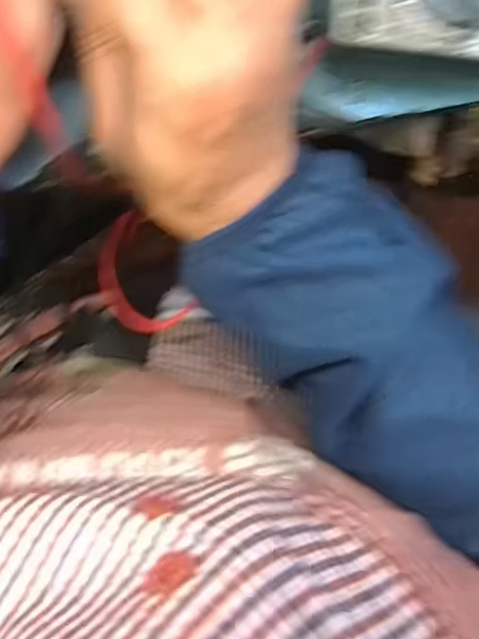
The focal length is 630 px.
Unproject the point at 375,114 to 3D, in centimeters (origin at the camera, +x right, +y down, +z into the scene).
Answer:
(7.2, -10.9, 32.7)

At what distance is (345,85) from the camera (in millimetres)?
321

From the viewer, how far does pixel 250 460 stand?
31.7 centimetres

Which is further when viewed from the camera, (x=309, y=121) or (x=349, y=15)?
(x=309, y=121)

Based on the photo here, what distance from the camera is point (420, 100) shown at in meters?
0.33

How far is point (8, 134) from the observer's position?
220 millimetres

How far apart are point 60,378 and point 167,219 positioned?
143 millimetres

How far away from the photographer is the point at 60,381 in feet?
1.20

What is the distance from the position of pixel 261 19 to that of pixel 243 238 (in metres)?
0.09

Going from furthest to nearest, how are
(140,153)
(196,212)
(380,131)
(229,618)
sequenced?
1. (380,131)
2. (196,212)
3. (140,153)
4. (229,618)

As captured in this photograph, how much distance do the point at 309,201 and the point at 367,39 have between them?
8.0 centimetres

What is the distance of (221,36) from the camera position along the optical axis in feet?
0.72

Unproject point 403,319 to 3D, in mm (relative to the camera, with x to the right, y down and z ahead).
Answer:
(72, -2, 291)

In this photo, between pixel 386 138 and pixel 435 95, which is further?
pixel 386 138

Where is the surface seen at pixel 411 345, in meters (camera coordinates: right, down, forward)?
(0.076, 0.010, 0.296)

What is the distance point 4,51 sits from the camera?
197 millimetres

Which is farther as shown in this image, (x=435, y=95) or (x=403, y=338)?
(x=435, y=95)

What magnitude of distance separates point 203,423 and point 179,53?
19.2cm

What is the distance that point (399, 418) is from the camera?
0.31 metres

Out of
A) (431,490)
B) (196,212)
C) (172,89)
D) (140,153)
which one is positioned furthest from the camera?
(431,490)

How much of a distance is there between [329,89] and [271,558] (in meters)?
0.23

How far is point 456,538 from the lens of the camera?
1.026 feet

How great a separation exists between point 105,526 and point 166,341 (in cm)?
24.1
